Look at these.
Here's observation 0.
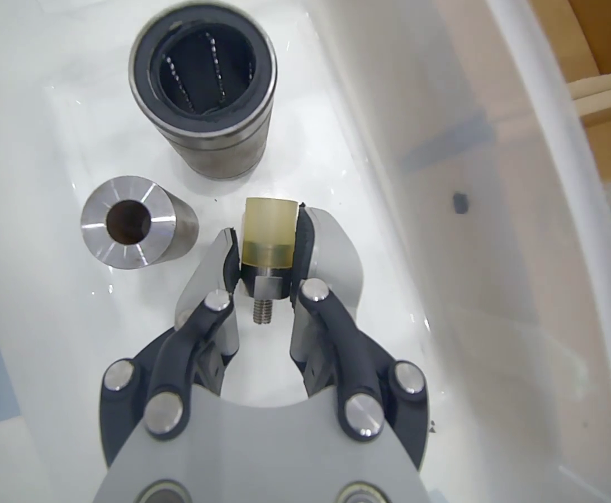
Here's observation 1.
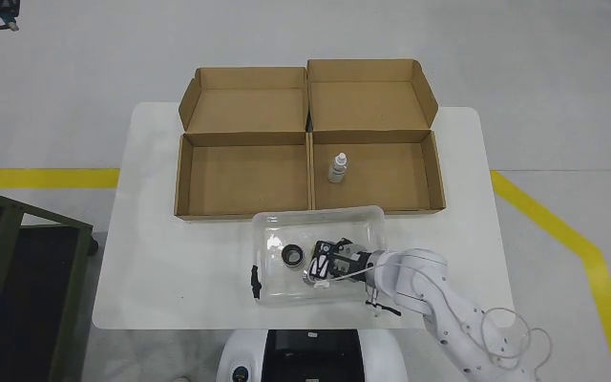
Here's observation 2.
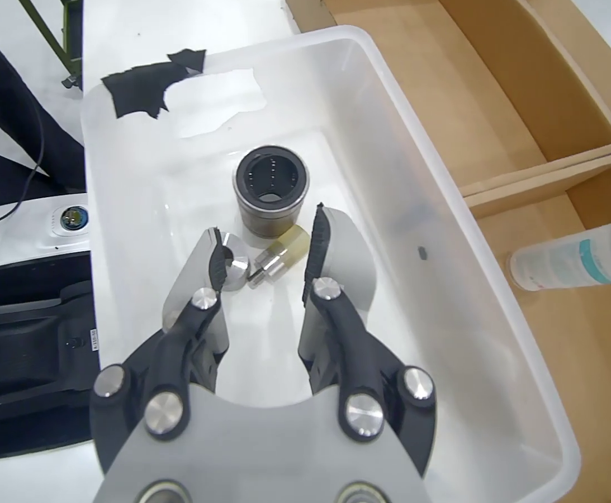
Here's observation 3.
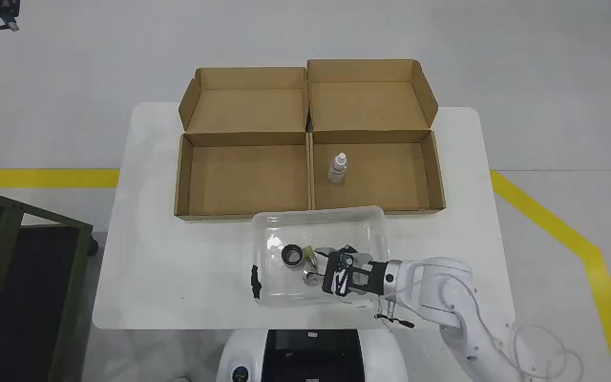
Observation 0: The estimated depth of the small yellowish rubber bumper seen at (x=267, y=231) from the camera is 4.3 inches.
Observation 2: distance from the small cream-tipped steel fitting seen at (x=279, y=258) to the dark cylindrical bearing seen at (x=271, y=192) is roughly 2.3 inches
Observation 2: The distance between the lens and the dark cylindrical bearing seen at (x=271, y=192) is 8.8 inches.
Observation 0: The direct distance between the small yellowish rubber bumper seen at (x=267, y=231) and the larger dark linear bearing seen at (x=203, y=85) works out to 2.9 inches.
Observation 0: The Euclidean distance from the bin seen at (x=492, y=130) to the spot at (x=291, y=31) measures 5.1 inches.
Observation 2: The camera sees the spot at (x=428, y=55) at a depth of 11.8 inches.
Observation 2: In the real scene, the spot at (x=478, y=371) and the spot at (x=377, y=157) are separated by 6.4 inches, point to point.
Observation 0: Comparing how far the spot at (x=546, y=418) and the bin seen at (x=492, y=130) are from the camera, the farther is the spot at (x=546, y=418).
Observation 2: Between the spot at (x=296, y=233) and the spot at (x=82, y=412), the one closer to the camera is the spot at (x=296, y=233).
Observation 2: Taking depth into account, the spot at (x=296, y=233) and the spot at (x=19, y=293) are 25.6 inches apart.
